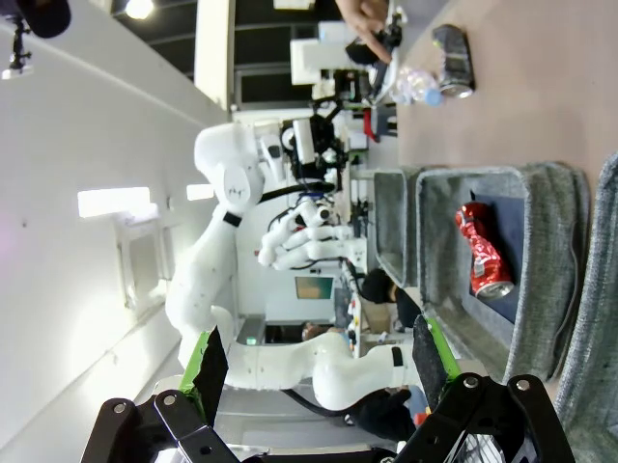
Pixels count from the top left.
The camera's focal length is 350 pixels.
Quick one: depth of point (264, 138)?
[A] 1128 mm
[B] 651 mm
[B] 651 mm
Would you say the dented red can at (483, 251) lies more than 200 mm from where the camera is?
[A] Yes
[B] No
[A] Yes
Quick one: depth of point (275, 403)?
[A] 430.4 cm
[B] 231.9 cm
[A] 430.4 cm
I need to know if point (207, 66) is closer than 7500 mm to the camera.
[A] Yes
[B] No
[A] Yes
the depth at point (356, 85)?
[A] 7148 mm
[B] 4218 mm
[B] 4218 mm
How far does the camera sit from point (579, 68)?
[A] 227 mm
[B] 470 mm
[A] 227 mm
